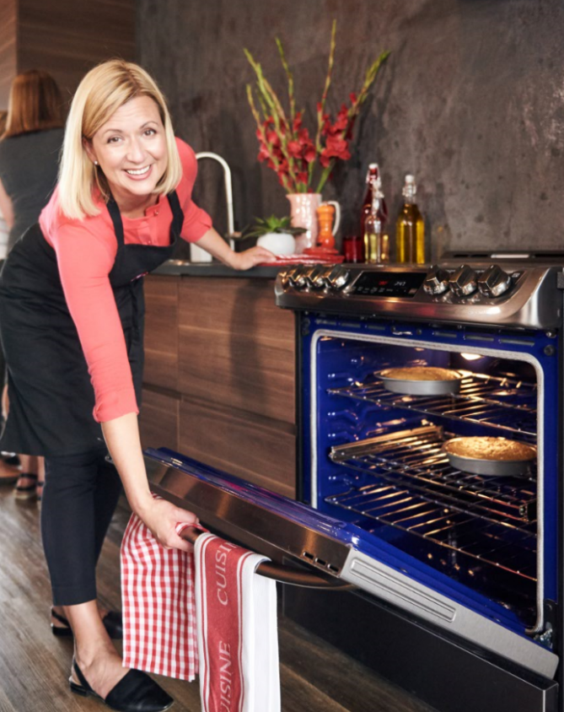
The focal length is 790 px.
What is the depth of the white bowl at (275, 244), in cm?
255.9
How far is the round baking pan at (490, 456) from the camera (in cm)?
180.9
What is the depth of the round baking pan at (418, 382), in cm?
191.6
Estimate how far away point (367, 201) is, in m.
2.486
